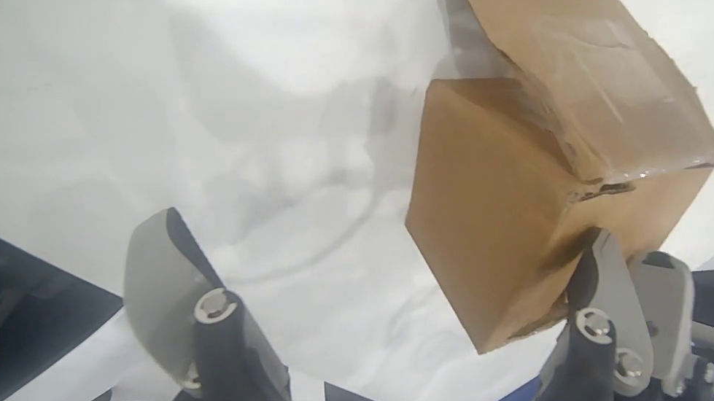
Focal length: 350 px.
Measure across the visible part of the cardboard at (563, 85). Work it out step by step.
Physical size: about 10.2 cm
Endpoints: (417, 164), (650, 39)
Apparent size = sqrt((650 - 417)^2 + (164 - 39)^2) = 264 px
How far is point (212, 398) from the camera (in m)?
0.07
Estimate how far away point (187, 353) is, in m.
0.08
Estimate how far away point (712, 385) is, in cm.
13.0
